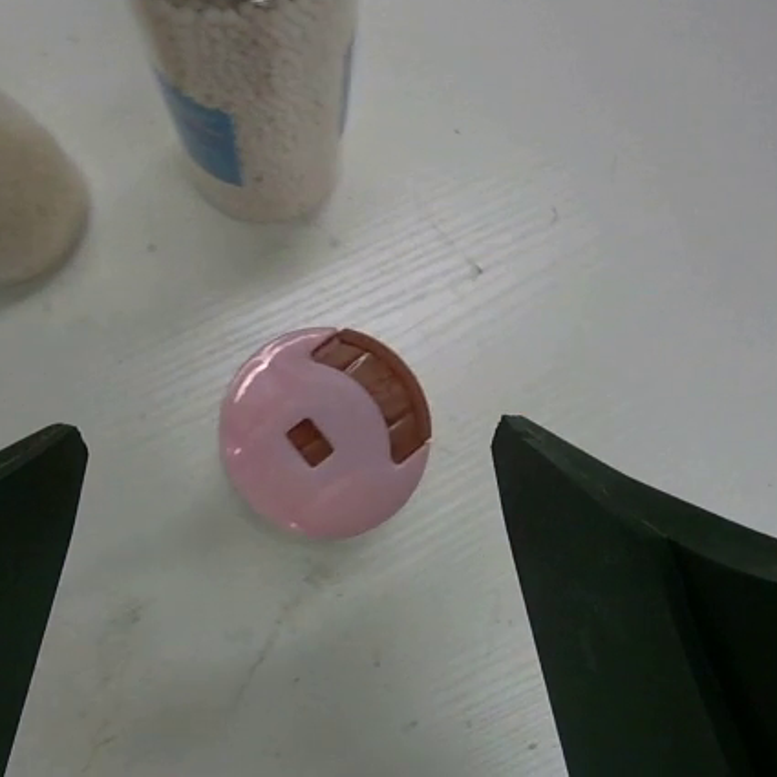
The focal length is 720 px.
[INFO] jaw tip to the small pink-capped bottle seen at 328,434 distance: 11 millimetres
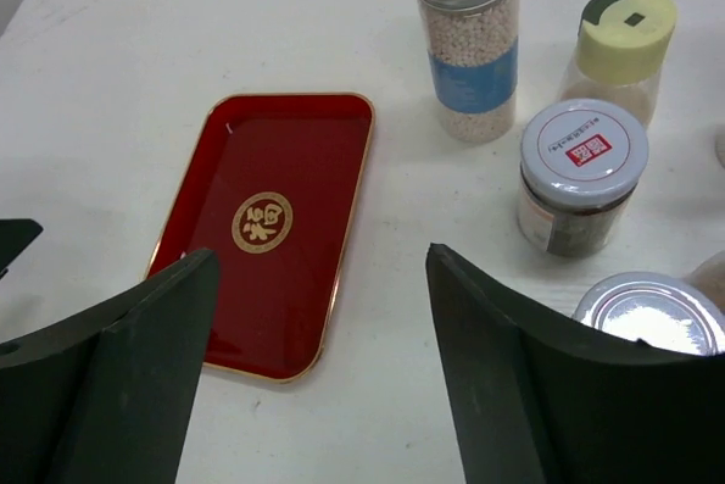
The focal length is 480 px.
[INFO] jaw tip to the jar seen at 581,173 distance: 165 millimetres
